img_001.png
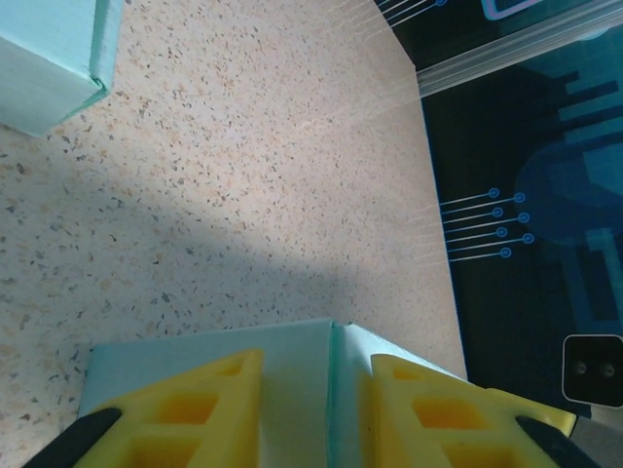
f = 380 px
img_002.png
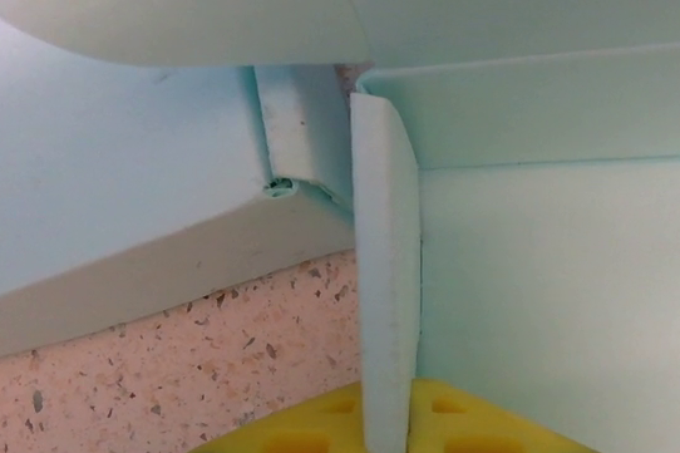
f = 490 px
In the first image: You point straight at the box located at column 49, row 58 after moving 7 centimeters to the left and 7 centimeters up.
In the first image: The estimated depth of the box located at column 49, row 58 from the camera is 10 centimeters.
